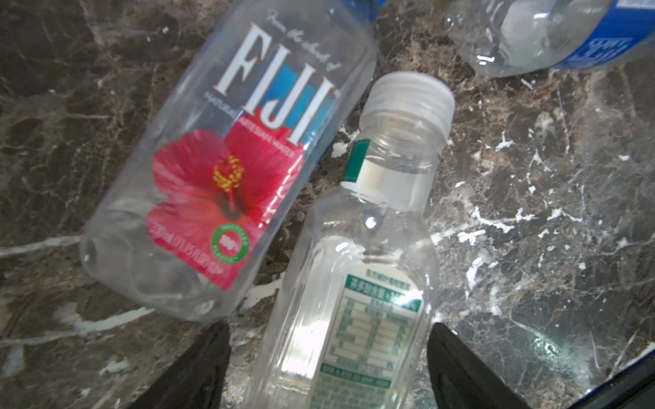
Would you say the white-capped bottle at pixel [362, 269] lies more than 19 cm from where the camera is?
Nope.

How far is the bench at pixel [545, 208] from where the picture was taken, in cm?
About 16.7 cm.

Looking at this photo, what's the depth of the spot at [305, 365], in cm?
About 8.2 cm.

Has the spot at [137, 132] got more than 7 cm of space between it and the camera?
Yep.

Which object, the spot at [529, 319] or the spot at [360, 240], has more distance to the camera?
The spot at [529, 319].

Give me the range from the camera to the spot at [202, 158]. In cm, please.
About 7.6 cm.

For this image, determine the depth of the spot at [308, 94]. In cm, please.
About 8.1 cm.

From this vantage point, how far off is the spot at [585, 155], in cm?
About 17.1 cm.

